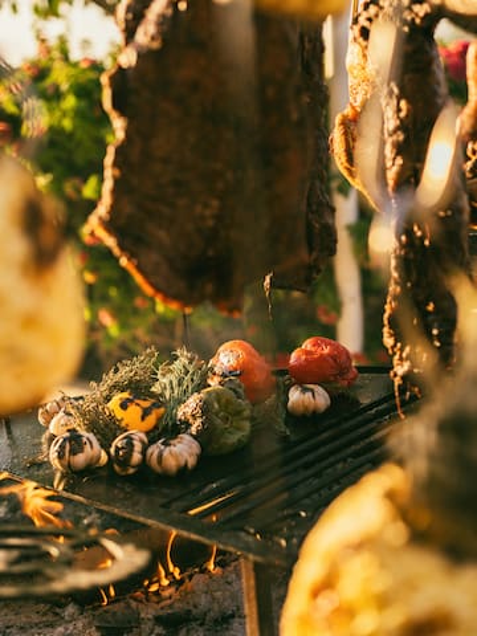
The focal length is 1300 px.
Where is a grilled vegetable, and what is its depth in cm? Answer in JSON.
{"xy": [217, 419], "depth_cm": 125.6}
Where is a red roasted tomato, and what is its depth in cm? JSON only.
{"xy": [322, 363], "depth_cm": 139.2}
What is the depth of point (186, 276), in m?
0.914
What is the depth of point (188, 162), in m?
0.899
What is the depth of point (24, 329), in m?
0.826
